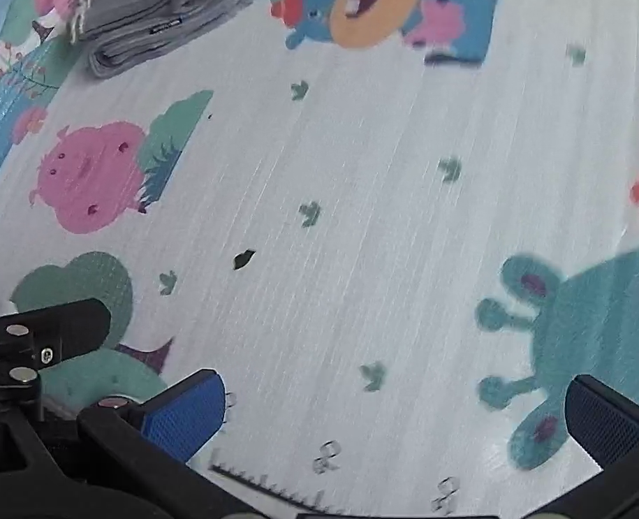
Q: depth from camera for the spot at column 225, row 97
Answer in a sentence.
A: The distance between the lens and the spot at column 225, row 97 is 594 mm.
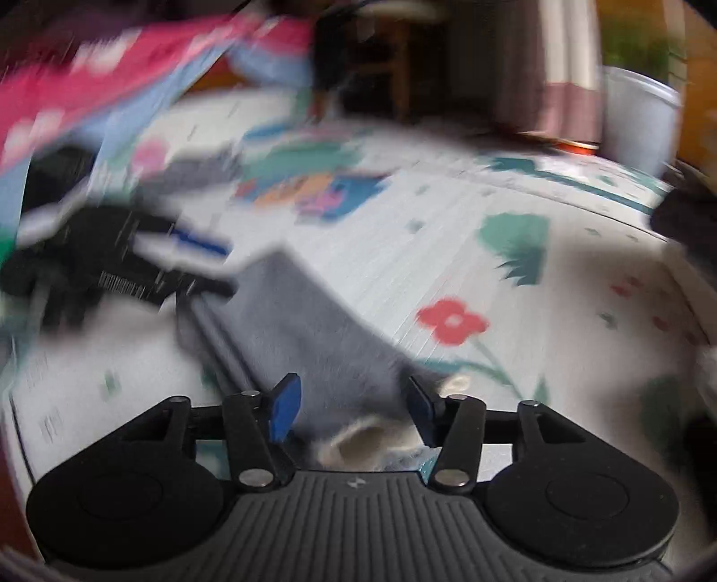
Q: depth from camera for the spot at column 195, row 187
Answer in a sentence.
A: The distance between the lens and the spot at column 195, row 187 is 583 mm.
